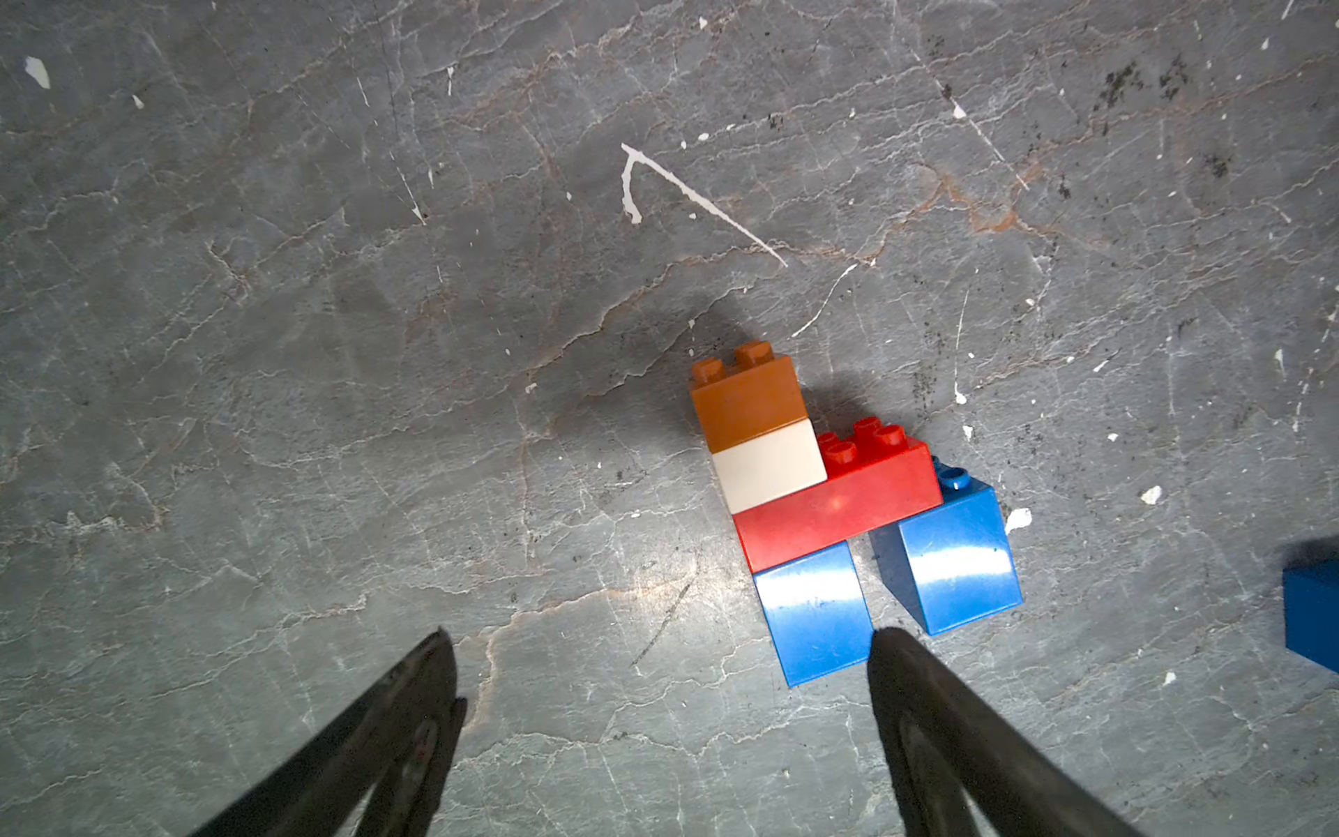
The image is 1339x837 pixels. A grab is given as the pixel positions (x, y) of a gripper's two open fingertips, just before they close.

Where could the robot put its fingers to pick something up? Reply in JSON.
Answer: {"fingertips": [[708, 518], [951, 428]]}

